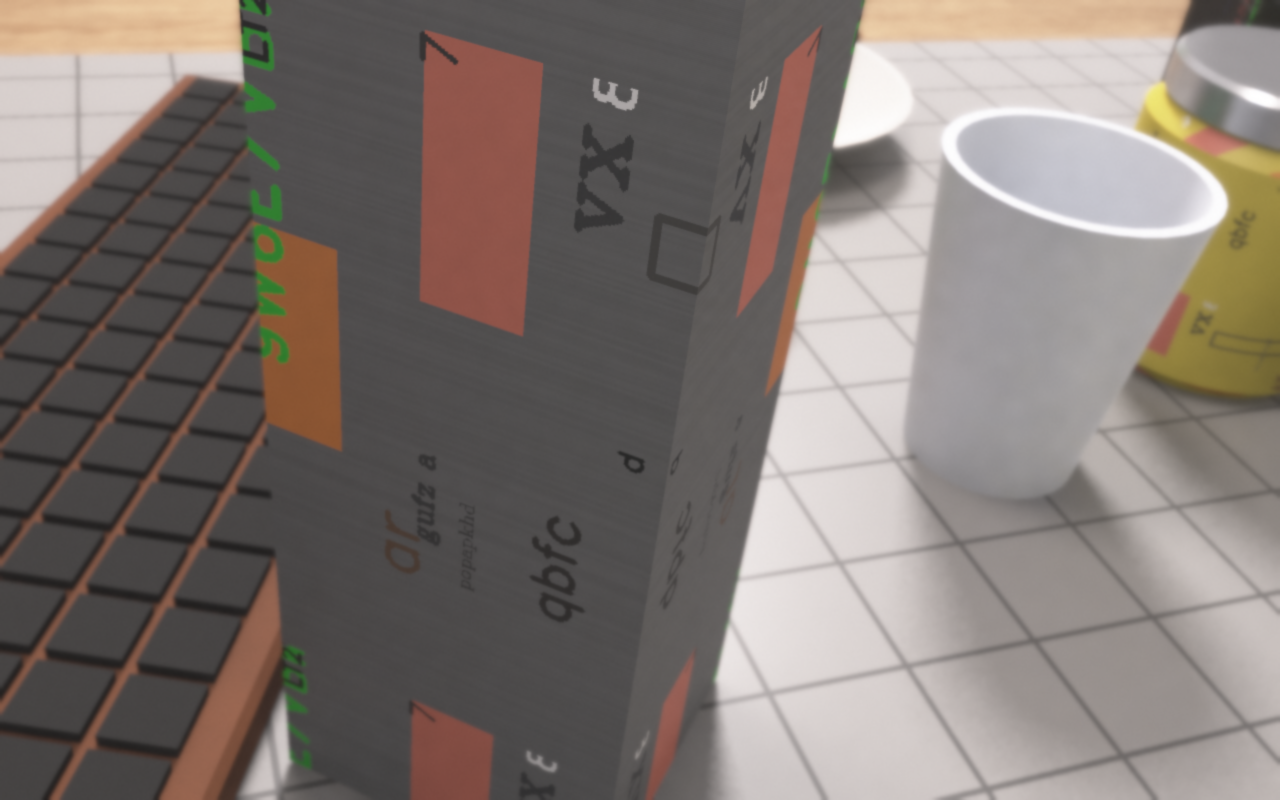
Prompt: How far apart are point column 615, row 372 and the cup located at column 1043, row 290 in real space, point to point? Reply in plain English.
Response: In the real scene, point column 615, row 372 and the cup located at column 1043, row 290 are separated by 174 millimetres, point to point.

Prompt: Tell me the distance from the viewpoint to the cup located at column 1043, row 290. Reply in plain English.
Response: The cup located at column 1043, row 290 lies at roughly 318 millimetres from the camera.

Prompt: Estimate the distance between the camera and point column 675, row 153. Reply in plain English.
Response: The scene depth at point column 675, row 153 is 158 millimetres.

